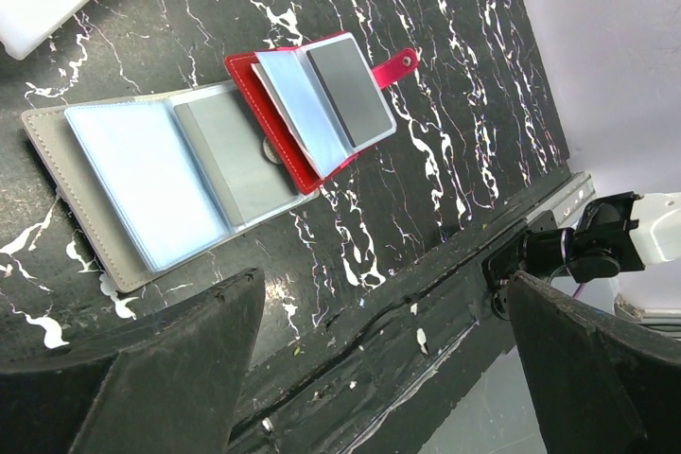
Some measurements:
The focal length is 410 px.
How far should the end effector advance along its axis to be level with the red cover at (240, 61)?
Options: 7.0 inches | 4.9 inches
7.0 inches
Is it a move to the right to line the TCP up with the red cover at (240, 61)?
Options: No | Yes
No
